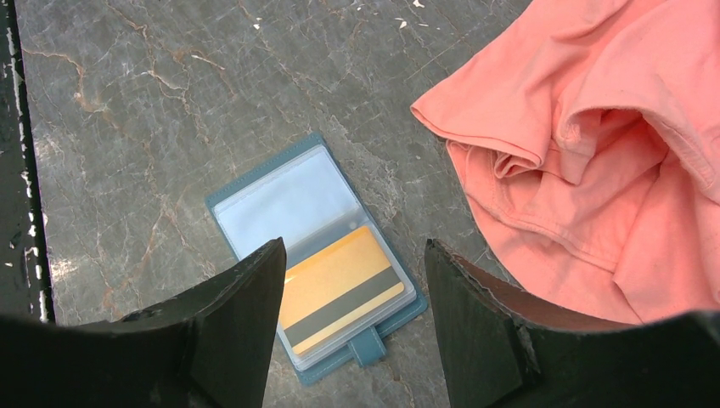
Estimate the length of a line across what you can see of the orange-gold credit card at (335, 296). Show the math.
True size ≈ 5.4 cm
Edge pixels: (311, 256), (352, 323)
Size in the image = √((352 - 311)² + (323 - 256)²) = 79 px
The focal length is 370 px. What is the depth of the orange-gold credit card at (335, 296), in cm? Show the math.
Distance = focal length × true size / size in the image = 370 × 5.4 / 79 = 25.3 cm
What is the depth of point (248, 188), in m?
0.276
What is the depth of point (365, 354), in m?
0.245
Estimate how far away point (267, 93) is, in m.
0.307
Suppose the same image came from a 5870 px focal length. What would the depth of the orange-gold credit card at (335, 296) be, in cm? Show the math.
Distance = focal length × true size / size in the image = 5870 × 5.4 / 79 = 401.2 cm
